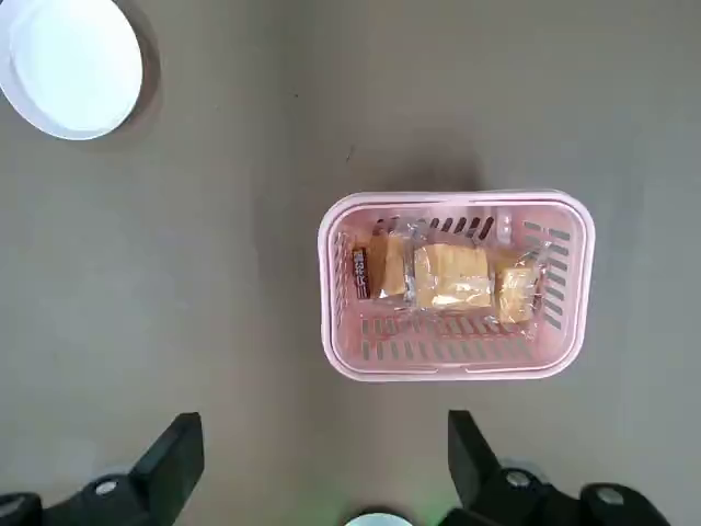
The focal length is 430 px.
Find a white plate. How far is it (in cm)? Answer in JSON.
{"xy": [71, 68], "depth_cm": 52.9}
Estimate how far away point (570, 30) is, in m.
0.505
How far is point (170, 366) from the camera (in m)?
0.623
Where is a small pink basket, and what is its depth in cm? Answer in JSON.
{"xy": [374, 345], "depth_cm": 50.9}
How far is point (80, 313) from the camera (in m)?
0.606
